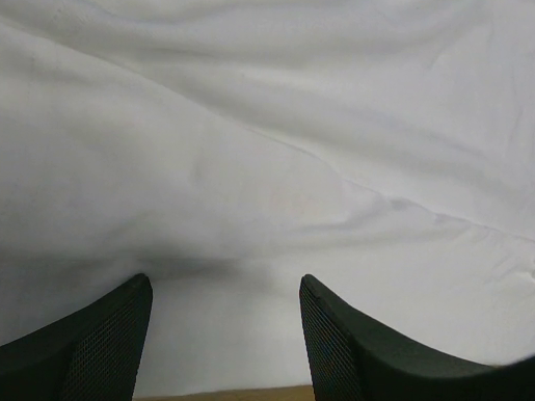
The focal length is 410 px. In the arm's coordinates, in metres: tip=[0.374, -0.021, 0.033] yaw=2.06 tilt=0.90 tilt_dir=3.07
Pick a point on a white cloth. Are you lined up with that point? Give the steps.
White cloth: at (222, 138)
Spot straight below the gripper: (198, 274)
Offset right in the image ≈ 0.011 m
Offset up in the image ≈ 0.053 m
Image right, in the arm's axes = (cos(yaw), sin(yaw)) = (cos(2.06), sin(2.06)) = (-0.470, 0.883)
Image up, in the arm's axes = (-sin(yaw), cos(yaw)) = (-0.883, -0.470)
Move = offset right × image right + offset up × image up = 0.011 × (-0.470, 0.883) + 0.053 × (-0.883, -0.470) = (-0.052, -0.015) m
Target = tip + move = (0.374, -0.021) + (-0.052, -0.015) = (0.322, -0.036) m
Length of the move = √((-0.052)² + (-0.015)²) = 0.054 m
Lined up (within 0.02 m)? 0.054 ≥ 0.02, so no
